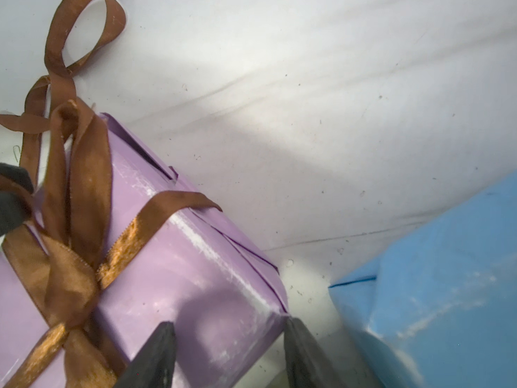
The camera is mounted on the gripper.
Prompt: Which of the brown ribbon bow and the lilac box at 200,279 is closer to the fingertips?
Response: The lilac box.

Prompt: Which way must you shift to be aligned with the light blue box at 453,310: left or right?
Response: Right.

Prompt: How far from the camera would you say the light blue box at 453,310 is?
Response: 73 mm.

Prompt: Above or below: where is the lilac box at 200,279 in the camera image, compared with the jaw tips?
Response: Above.

